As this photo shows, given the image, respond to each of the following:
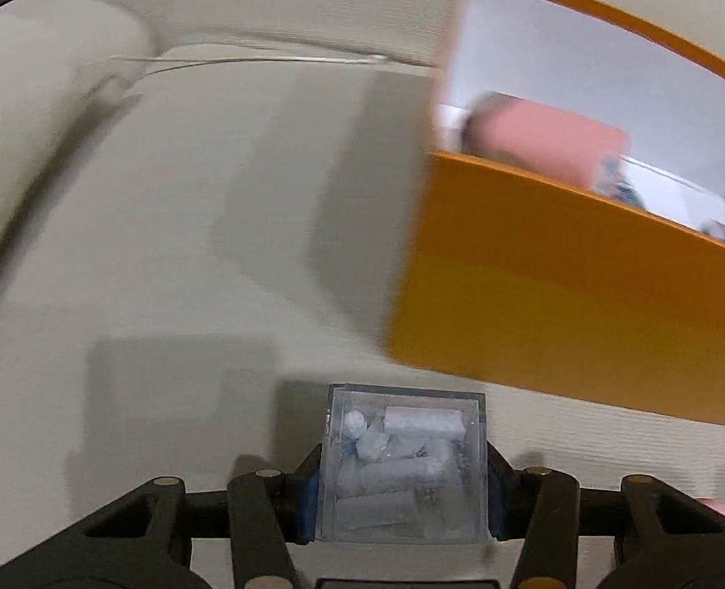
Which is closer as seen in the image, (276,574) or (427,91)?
(276,574)

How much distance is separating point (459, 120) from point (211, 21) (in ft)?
1.044

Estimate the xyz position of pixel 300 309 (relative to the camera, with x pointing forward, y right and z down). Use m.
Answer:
(0.232, -0.031, 0.007)

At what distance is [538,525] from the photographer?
72 millimetres

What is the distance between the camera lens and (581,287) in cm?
15.7

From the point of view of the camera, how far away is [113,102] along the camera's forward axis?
340 millimetres

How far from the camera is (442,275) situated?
17.1 centimetres

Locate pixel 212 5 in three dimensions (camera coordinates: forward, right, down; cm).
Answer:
(42.1, -16.9, -31.8)

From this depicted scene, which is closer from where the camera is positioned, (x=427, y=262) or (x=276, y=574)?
(x=276, y=574)

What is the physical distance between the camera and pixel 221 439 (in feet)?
0.634

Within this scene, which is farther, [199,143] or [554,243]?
[199,143]

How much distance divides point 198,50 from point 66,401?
356 mm

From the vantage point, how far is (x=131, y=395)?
0.662 feet

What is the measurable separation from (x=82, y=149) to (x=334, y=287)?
0.798 feet

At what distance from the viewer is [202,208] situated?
0.878ft

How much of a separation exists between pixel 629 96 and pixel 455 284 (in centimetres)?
23.1

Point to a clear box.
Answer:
(405, 464)

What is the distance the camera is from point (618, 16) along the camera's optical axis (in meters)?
0.226
